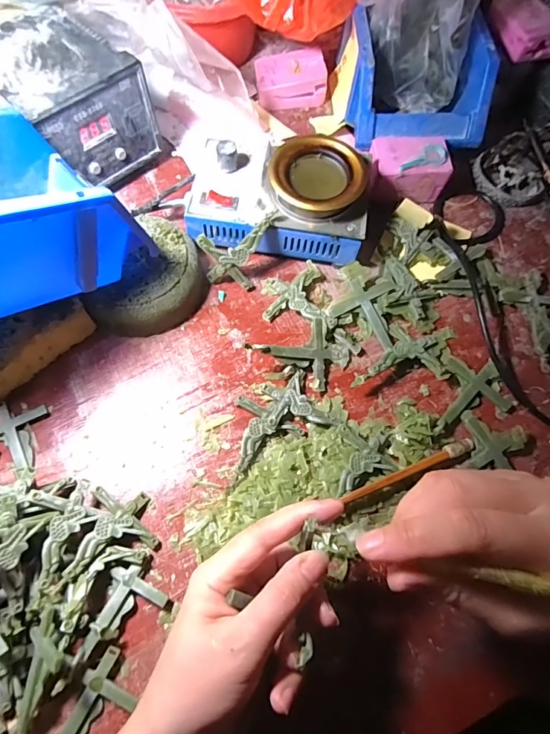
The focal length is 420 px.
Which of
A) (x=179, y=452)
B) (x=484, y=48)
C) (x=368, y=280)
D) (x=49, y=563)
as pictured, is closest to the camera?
(x=49, y=563)

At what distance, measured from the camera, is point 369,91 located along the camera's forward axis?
393mm

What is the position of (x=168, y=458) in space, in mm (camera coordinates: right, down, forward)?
(-81, 70, 309)

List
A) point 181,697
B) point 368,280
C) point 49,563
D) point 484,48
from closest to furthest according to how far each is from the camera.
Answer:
point 181,697 → point 49,563 → point 368,280 → point 484,48

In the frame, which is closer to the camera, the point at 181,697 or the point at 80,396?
the point at 181,697

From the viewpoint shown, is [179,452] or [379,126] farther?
[379,126]

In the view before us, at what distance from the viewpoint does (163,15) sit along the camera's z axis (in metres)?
0.339

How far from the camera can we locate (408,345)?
346 millimetres

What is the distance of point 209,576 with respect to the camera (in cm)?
22.0

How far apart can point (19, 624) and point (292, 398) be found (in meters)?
0.233

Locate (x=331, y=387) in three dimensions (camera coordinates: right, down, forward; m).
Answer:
(0.046, 0.018, 0.343)

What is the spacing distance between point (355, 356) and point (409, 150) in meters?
0.202

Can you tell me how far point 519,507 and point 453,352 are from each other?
19.4cm

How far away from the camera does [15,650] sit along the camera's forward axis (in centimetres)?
24.0

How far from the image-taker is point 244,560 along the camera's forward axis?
222 millimetres

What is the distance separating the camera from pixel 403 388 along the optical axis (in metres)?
0.346

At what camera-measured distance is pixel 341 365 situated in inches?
13.68

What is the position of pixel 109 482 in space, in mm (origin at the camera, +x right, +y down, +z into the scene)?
(-123, 86, 298)

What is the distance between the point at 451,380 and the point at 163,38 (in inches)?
14.44

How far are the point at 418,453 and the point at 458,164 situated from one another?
0.315 m

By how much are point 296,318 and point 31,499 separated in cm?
24.1

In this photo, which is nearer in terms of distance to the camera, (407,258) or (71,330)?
(71,330)

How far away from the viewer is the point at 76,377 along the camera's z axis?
1.084 ft
